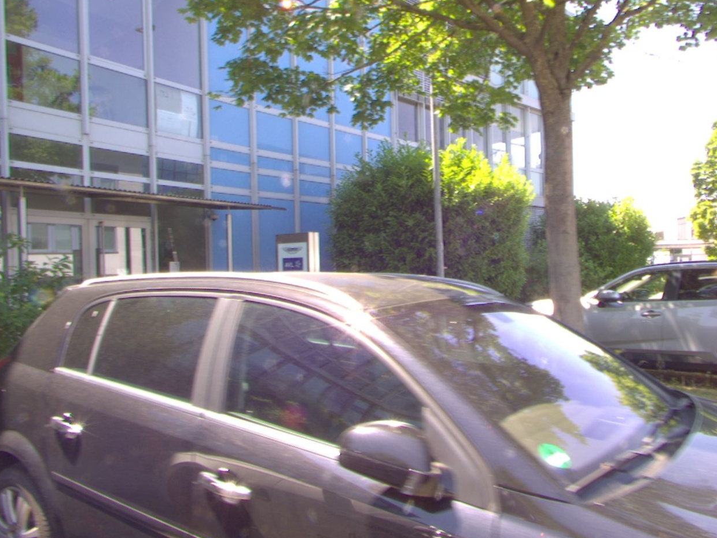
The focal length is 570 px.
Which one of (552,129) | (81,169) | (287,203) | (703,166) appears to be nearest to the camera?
(552,129)

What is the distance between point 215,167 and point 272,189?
1515mm

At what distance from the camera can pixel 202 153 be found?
11873 millimetres

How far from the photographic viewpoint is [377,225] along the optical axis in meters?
11.3

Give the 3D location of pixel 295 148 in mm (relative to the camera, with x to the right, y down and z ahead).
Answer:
(-1475, -2748, 13687)

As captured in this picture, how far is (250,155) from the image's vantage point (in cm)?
1275

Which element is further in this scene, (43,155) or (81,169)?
(81,169)

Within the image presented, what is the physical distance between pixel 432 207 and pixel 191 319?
9059 mm

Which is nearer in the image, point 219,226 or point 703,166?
point 219,226

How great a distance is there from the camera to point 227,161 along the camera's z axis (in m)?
12.3

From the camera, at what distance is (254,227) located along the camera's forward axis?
12.8 m

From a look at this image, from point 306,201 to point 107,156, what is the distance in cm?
444

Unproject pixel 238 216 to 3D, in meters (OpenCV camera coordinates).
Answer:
(-2.55, -1.09, 12.52)

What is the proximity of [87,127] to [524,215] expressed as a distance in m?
8.81

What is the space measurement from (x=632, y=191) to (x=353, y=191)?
1182cm

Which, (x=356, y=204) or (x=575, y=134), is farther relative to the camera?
(x=356, y=204)

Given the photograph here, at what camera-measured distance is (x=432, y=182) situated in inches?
435

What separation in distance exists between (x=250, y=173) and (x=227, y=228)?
53.1 inches

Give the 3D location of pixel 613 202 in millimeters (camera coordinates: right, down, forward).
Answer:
(8536, -2152, 18365)

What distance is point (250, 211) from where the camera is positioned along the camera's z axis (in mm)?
12764

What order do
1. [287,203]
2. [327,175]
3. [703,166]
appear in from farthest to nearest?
1. [703,166]
2. [327,175]
3. [287,203]

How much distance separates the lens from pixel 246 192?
499 inches

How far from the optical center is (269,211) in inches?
517
